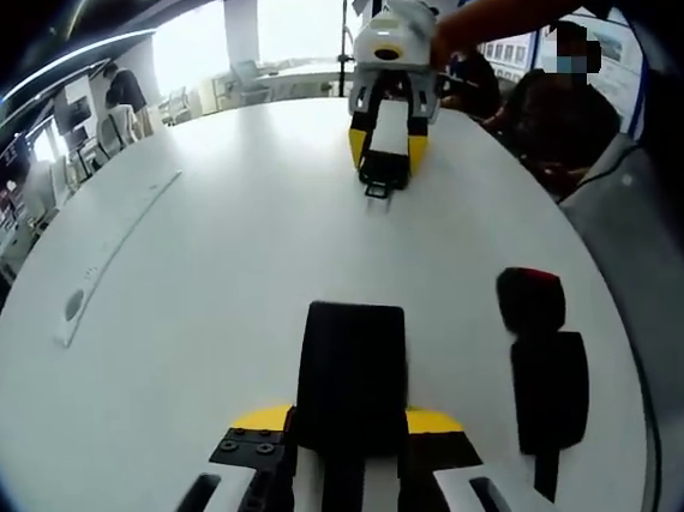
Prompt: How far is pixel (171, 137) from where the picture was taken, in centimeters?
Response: 53.2 centimeters

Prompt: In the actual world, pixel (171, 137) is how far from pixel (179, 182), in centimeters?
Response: 39.2 centimeters

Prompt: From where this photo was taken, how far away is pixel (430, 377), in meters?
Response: 0.130 meters

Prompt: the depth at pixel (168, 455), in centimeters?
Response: 9.0 centimeters

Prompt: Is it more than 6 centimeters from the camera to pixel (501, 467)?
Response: Yes

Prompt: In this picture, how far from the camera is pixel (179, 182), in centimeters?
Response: 31.1 centimeters

